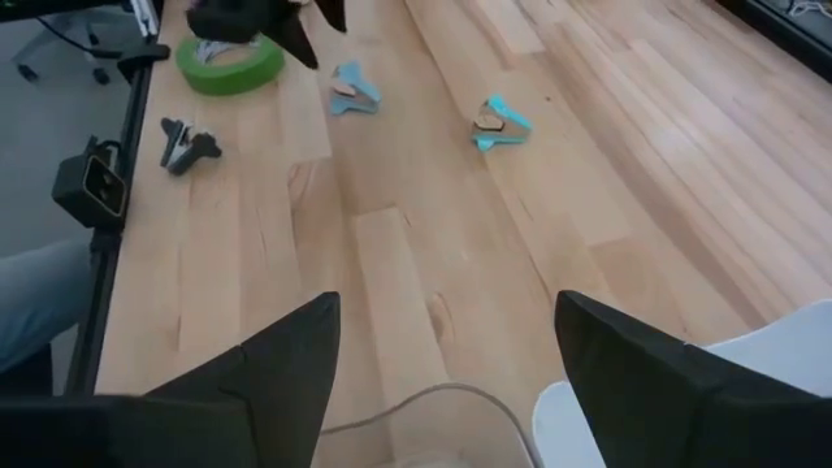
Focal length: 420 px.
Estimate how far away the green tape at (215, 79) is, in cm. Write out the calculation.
Physical size ≈ 11.5 cm
Edges: (178, 67), (282, 65)
Apparent size = √((282 - 178)² + (67 - 65)²) = 104 px
Depth = focal length × physical size / apparent size = 420 × 11.5 / 104 = 46.4 cm
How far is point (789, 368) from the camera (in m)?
0.252
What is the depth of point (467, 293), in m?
0.325
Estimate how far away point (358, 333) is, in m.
0.310
